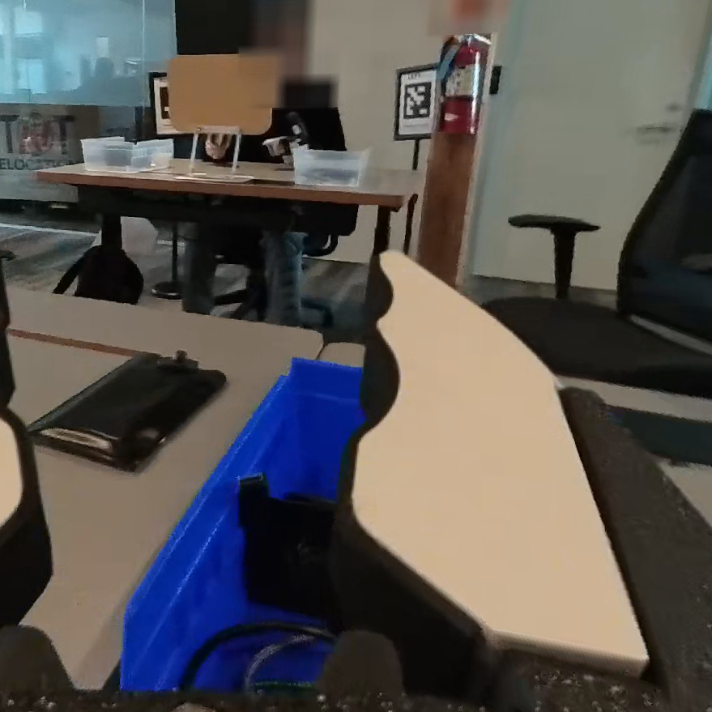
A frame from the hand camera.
Query: Check whether the spot at [374, 191] lies at a greater depth than the spot at [704, 457]. (yes/no)
Result: yes
Query: How far off is the spot at [374, 191] from the spot at [218, 195]?
Result: 0.49 m
Query: So is the spot at [343, 223] further from the camera than 1 m, would you say? (yes/no)
Result: yes
Query: Does the spot at [218, 195] sit beyond the 3 m mark from the camera? (yes/no)
Result: no
Query: how far past the spot at [174, 556] is the spot at [145, 188], depth-wise
Result: 1.79 m
Query: Give me the depth of the spot at [465, 256].
Result: 4.18 m
Query: Give me the direct distance from the spot at [174, 556] to the spot at [145, 188].
Result: 2.01 m
Query: Give the 3D distance separating the spot at [343, 223] and the spot at [465, 256].
Result: 2.33 m
